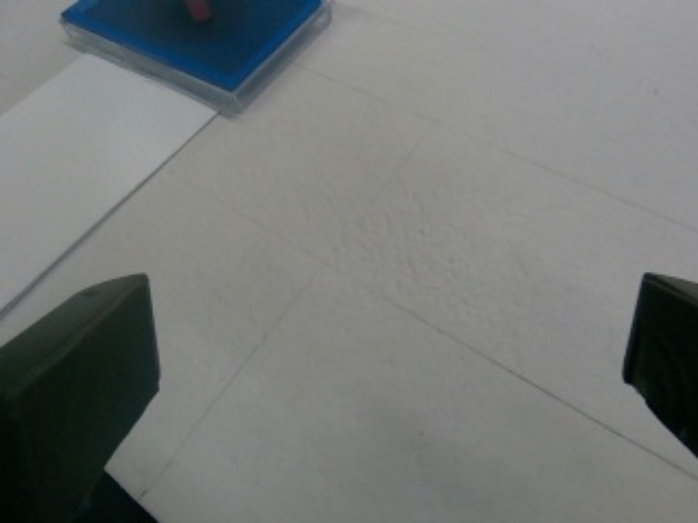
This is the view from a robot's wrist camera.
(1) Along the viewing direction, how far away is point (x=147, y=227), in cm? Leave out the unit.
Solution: 21.3
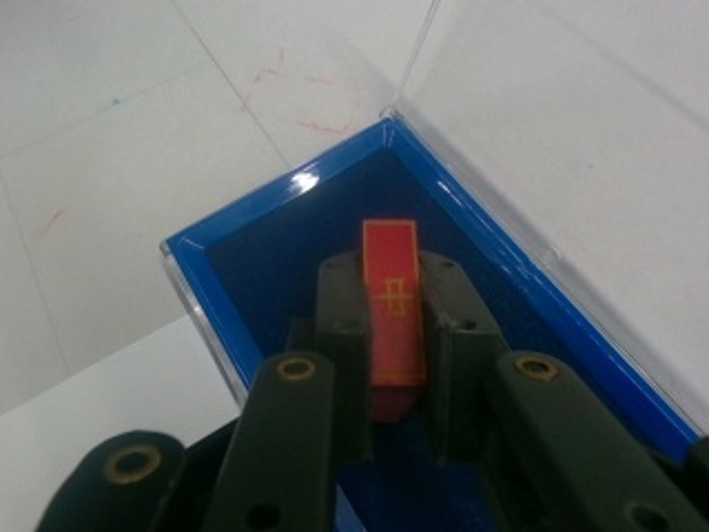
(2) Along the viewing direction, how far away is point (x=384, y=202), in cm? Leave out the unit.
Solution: 14.4
